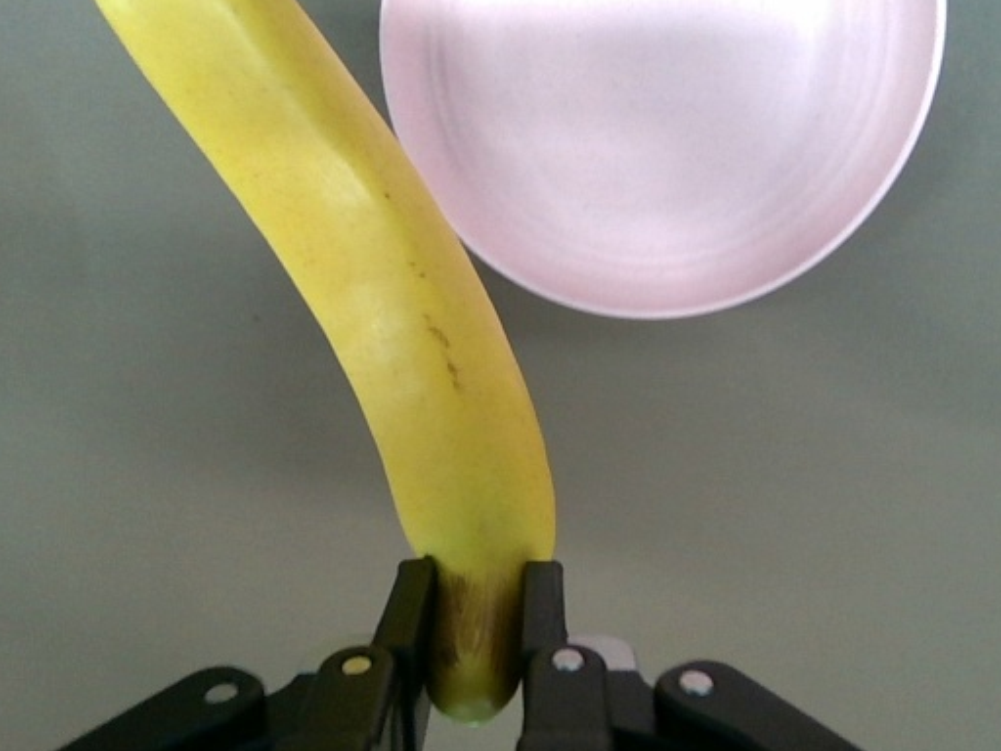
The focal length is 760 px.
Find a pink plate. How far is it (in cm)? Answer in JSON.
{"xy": [663, 61], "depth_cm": 28.0}
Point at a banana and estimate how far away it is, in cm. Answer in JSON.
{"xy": [202, 12], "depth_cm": 11.3}
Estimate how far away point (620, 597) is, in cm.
39.3
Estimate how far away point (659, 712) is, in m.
0.109
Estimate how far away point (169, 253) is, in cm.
37.7
